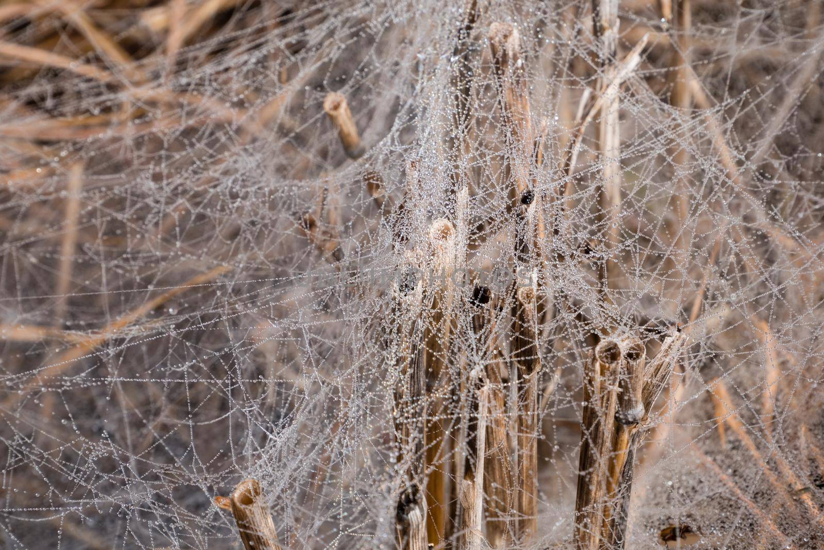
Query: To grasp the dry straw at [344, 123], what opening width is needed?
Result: Around 0.005 m.
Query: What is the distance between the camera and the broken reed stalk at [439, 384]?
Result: Around 0.162 m.
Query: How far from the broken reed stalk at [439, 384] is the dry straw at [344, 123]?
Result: Around 0.075 m.
